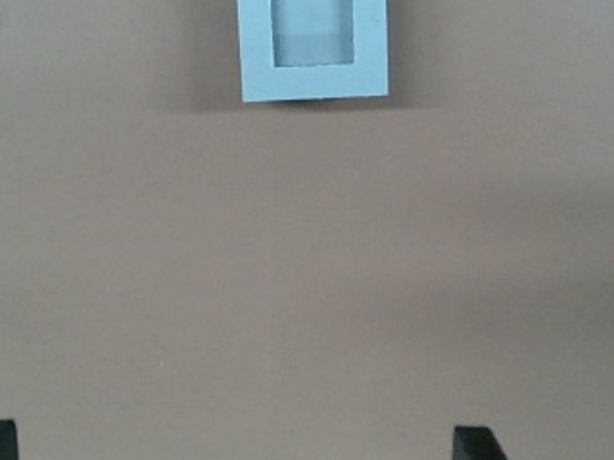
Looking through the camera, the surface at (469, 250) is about 56 centimetres away.
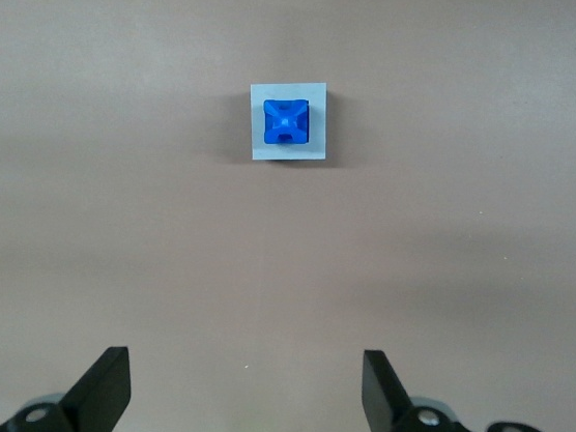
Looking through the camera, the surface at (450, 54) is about 53 centimetres away.
